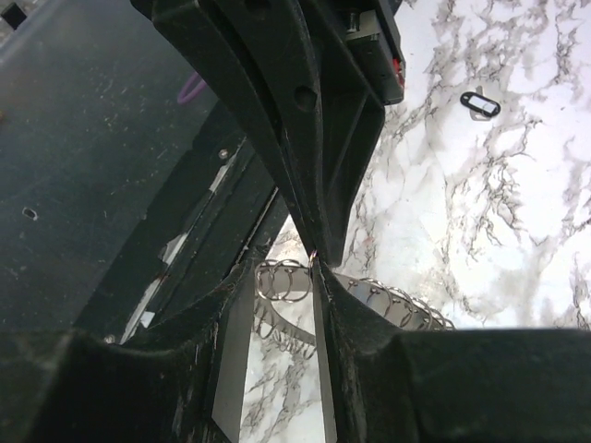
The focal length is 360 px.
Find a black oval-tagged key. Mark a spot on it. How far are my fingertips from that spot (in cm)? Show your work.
Where the fingertips would meet: pixel (283, 271), depth: about 14.9 cm
Black oval-tagged key: pixel (473, 101), depth: about 44.0 cm
Forward = object depth - fingertip depth = 44.0 - 14.9 = 29.1 cm
Right of the fingertips: about 22.0 cm
Down from the fingertips: about -16.9 cm
Total distance = sqrt(forward^2 + right^2 + down^2) = sqrt(29.1^2 + 22.0^2 + (-16.9)^2) = 40.2 cm
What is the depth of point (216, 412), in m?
0.08
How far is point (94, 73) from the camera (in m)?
0.52
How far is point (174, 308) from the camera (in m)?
0.38
